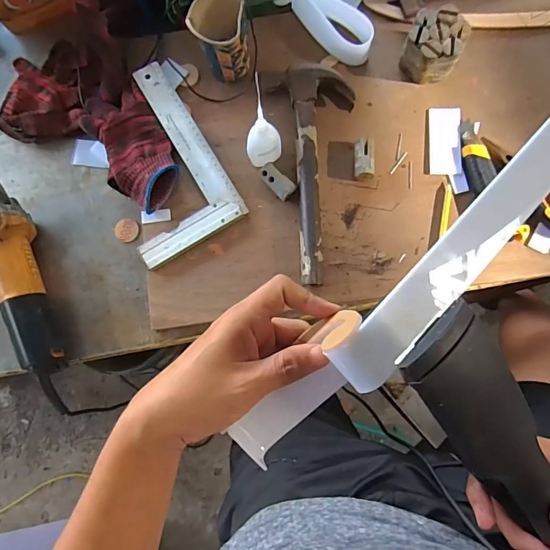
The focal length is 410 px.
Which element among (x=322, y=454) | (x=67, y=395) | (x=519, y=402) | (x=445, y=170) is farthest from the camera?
(x=67, y=395)

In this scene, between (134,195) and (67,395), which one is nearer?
(134,195)

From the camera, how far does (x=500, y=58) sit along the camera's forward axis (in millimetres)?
578

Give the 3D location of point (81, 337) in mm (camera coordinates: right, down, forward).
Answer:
(-266, 85, 553)

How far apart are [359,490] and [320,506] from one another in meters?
0.05

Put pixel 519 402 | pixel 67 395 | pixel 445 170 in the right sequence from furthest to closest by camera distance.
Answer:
pixel 67 395 > pixel 445 170 > pixel 519 402

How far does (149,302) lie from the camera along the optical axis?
1.745 feet

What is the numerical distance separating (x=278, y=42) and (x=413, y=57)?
0.18 m

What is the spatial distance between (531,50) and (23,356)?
2.507ft

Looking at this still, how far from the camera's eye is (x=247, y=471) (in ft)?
1.66

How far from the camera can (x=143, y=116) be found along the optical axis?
1.867ft

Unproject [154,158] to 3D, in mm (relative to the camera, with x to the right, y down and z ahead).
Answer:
(-162, -155, 556)

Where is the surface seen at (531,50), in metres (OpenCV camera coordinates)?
(0.338, -0.295, 0.574)

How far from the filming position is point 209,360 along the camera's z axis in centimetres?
26.8

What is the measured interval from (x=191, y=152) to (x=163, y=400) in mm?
387

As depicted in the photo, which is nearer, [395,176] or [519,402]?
[519,402]

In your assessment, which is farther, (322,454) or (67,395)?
(67,395)

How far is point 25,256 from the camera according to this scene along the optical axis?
0.52 metres

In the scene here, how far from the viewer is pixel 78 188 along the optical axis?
0.59 metres

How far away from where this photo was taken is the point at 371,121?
0.57 meters

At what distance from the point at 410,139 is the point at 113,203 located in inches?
16.24

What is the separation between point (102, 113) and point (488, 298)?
2.889ft

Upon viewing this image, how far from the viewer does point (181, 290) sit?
534mm
